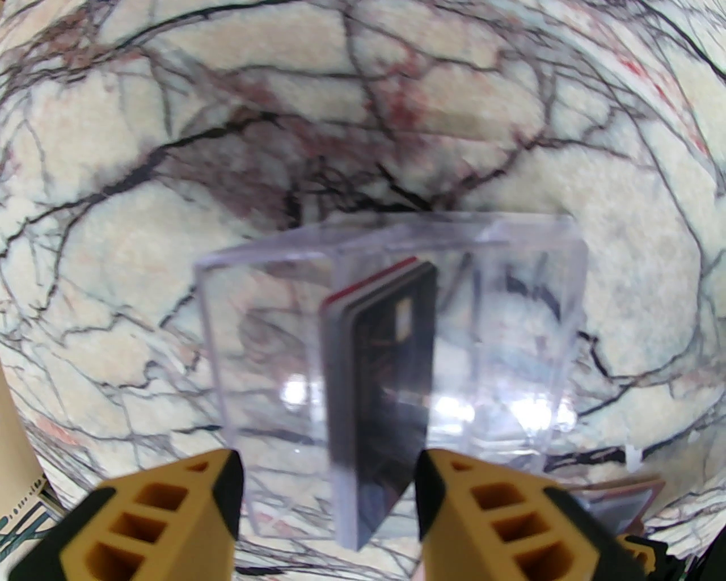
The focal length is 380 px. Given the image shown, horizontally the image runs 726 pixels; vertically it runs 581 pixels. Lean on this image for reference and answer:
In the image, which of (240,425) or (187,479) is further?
(240,425)

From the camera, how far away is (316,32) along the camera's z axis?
0.12 meters

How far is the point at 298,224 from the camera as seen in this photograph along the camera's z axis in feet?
0.47

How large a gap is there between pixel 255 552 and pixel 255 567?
0.083 feet

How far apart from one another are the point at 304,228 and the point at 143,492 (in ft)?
0.35

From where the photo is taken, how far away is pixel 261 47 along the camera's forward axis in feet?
0.42

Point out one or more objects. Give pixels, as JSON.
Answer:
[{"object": "credit cards", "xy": [385, 369]}, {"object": "clear plastic box", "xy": [272, 317]}]

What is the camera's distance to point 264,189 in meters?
0.14

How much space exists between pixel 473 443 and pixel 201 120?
7.31 inches

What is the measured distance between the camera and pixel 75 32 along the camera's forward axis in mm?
143

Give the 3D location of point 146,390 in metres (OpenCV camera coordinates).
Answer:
(-0.103, 0.063, 0.187)

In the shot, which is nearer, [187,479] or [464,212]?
[187,479]

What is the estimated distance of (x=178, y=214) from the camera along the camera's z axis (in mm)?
155

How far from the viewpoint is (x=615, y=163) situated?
11.0cm

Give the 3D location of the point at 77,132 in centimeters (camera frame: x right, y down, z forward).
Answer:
(-13.7, -7.9, 15.7)

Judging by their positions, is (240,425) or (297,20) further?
(240,425)

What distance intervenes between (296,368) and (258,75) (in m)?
0.12

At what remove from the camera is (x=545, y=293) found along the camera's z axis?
5.11 inches
